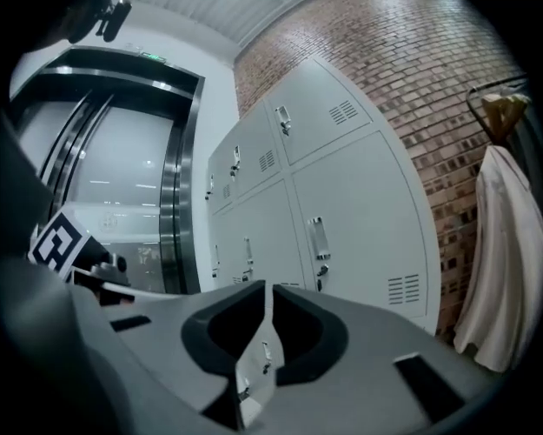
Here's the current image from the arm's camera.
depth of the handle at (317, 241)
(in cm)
32.0
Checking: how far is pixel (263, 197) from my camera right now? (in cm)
45.5
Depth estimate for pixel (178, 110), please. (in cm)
94.9
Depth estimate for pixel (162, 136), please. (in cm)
84.2
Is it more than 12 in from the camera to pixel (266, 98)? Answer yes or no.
Yes
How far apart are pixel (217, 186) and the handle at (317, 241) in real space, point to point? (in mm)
626
